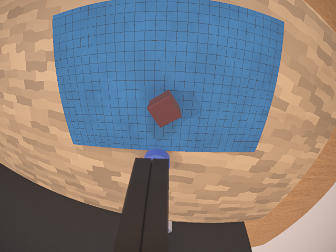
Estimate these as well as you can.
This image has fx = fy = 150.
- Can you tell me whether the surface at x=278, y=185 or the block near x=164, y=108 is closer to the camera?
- The block near x=164, y=108, by the look of it.
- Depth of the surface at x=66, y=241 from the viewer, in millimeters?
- The camera is 349 mm from the surface at x=66, y=241.
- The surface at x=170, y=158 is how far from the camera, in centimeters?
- 29.3 cm.
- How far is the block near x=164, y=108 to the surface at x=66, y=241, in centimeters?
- I'd say 58.0 cm.
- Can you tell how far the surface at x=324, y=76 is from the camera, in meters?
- I'd say 0.193 m.
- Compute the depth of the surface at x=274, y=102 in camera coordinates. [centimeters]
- Its depth is about 23.1 cm.
